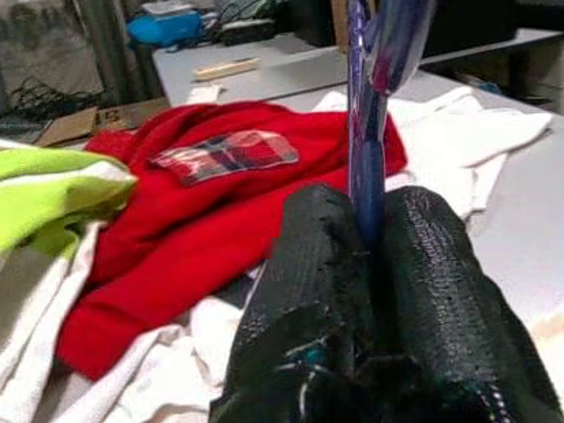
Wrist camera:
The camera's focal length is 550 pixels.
range to pixel 220,178 = 37.0cm
range to pixel 134,178 = 36.3cm
range to pixel 292,137 = 43.3cm
